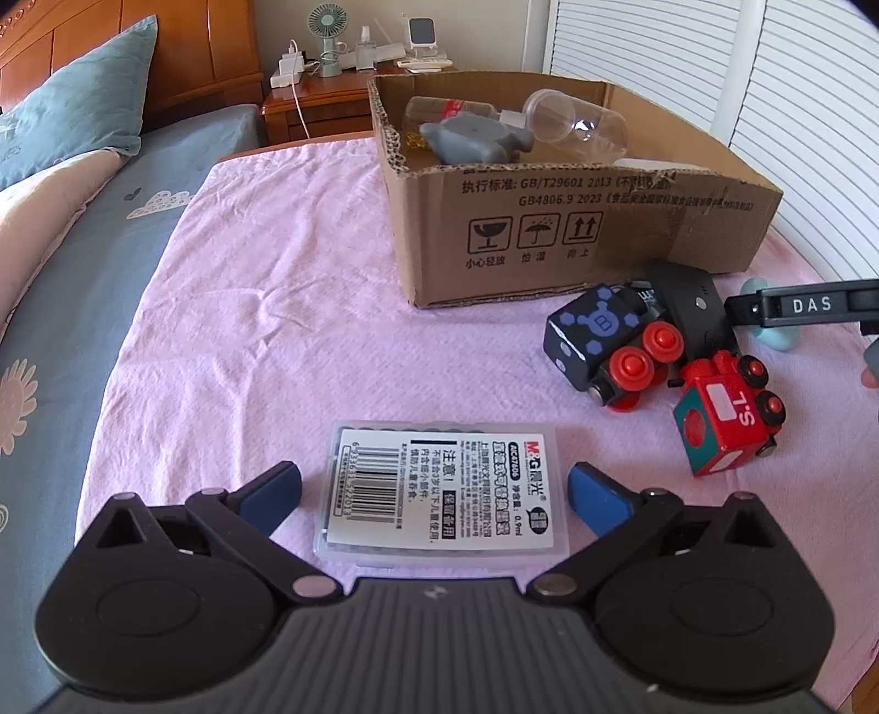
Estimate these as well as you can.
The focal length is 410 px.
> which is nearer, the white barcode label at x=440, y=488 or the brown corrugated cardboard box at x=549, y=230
The white barcode label is the nearer one.
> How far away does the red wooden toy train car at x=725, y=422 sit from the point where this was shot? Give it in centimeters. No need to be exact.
I'd say 13 cm.
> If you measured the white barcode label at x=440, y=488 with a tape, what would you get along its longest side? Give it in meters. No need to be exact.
Maybe 0.08 m.
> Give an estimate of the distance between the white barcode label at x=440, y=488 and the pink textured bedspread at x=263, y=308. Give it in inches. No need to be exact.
They're about 5 in apart.
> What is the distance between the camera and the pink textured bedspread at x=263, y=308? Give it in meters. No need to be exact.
Its depth is about 0.20 m.
